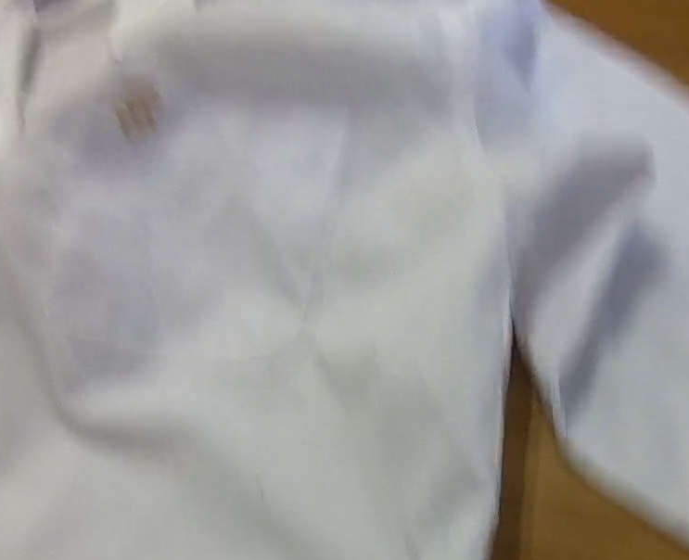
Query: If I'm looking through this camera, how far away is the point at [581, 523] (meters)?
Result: 0.209m
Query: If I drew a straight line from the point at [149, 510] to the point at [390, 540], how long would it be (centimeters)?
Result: 9.0cm
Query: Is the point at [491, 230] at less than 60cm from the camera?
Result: yes
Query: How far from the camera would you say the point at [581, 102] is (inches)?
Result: 12.1in
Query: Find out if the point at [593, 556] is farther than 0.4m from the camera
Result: no
